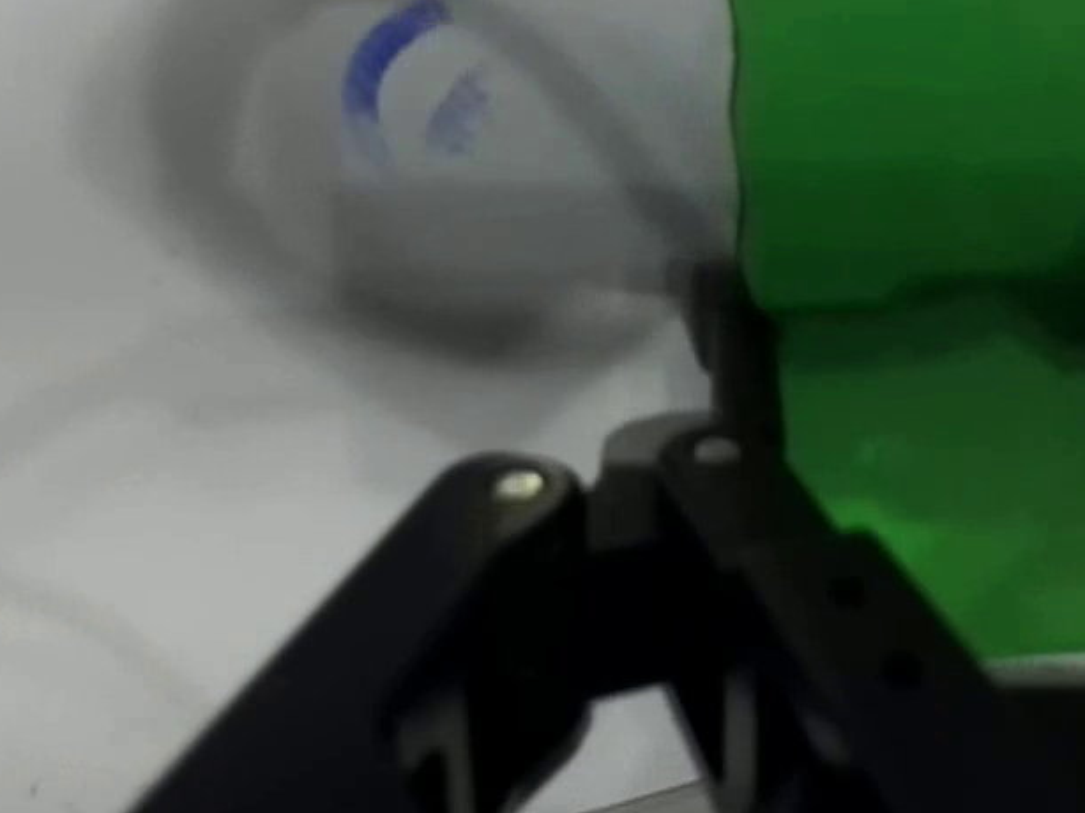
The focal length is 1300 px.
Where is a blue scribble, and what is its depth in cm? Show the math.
Pixel: (405, 27)
Opposite edges: (356, 147), (414, 1)
Span in the image = sqrt((414 - 356)^2 + (147 - 1)^2) = 157 px
True span ≈ 2.0 cm
Depth = focal length * true span / span in the image = 1300 * 2.0 / 157 = 16.6 cm
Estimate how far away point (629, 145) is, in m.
0.168
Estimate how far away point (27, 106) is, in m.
0.159
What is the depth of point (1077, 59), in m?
0.153
